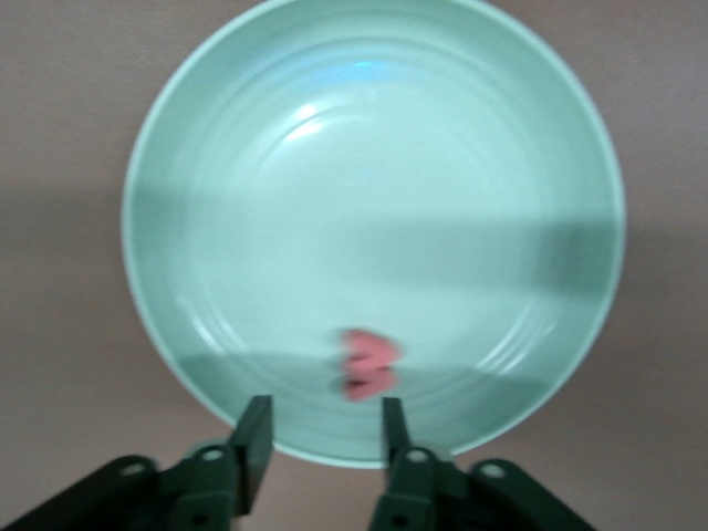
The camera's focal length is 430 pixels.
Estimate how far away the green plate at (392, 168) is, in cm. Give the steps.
Physical span: about 19.7 cm
Edges: (123, 233), (623, 233)
Apparent span = 623 - 123 = 500 px
Depth = focal length * physical span / apparent span = 430 * 19.7 / 500 = 16.9 cm
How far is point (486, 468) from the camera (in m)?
0.109
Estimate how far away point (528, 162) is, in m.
0.172
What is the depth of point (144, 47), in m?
0.179
